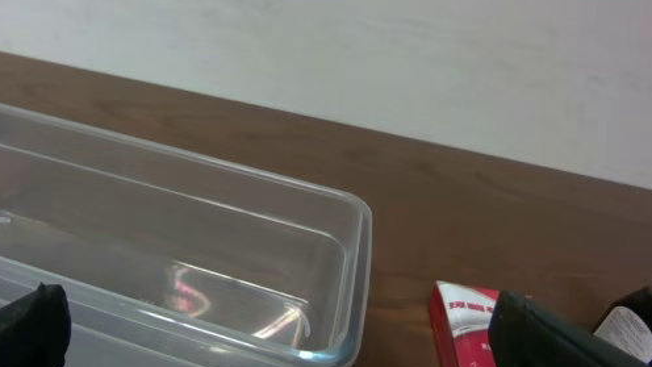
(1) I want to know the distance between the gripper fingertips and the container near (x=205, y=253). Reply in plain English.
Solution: approx 25.7 cm
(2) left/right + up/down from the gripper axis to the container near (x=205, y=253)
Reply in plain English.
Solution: You'd move 6.0 cm to the left and 13.5 cm down.
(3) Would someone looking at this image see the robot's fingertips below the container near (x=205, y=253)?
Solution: Yes.
